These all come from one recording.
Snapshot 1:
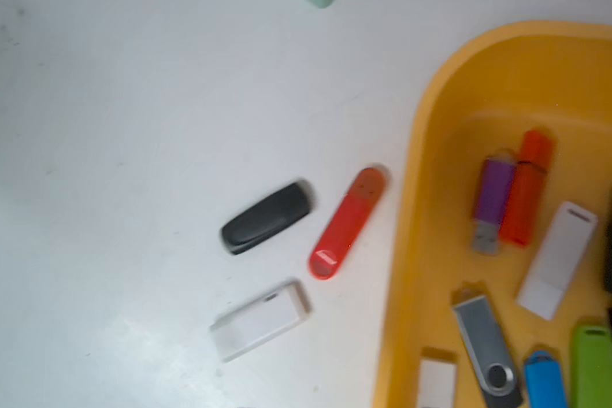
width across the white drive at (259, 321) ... 22 millimeters.
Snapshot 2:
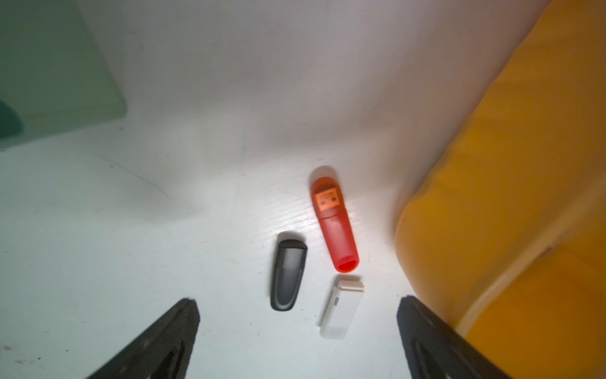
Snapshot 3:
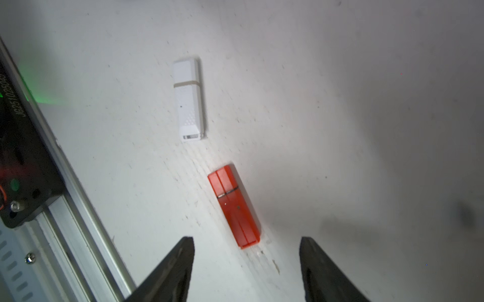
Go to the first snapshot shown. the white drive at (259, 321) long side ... 54 millimeters.
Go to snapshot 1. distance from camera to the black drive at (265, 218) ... 214 millimeters.
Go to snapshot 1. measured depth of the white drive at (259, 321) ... 208 millimeters.
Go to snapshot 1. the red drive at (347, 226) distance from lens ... 206 millimeters.
